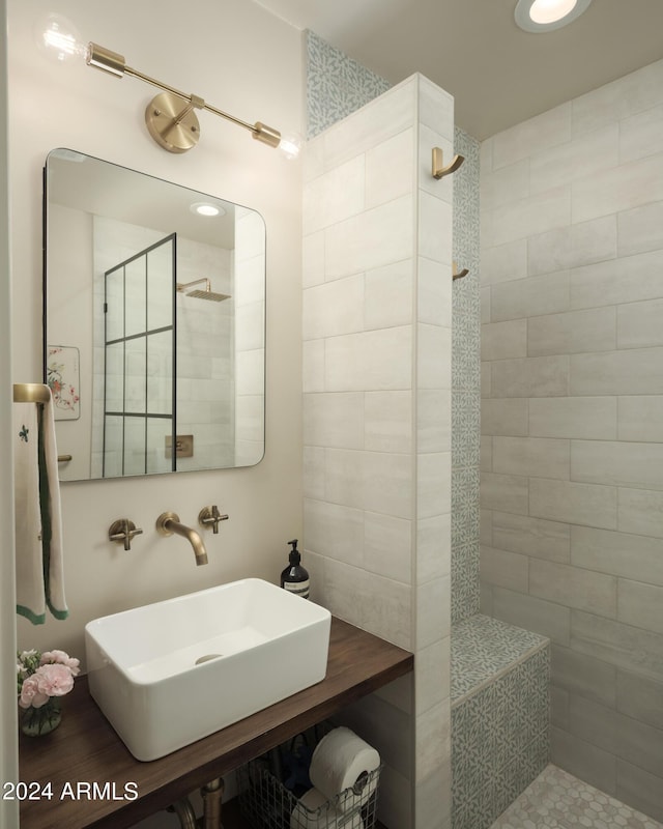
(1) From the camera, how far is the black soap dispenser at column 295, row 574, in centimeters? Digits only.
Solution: 181.4
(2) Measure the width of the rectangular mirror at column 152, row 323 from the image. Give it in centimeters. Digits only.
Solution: 59.7
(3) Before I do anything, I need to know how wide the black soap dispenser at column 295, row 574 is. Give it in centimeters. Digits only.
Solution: 8.1
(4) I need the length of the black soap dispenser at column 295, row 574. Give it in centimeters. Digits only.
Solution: 16.5
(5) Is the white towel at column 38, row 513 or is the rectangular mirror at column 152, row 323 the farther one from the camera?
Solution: rectangular mirror
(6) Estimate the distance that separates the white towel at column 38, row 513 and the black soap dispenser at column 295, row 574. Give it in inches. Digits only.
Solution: 34.3
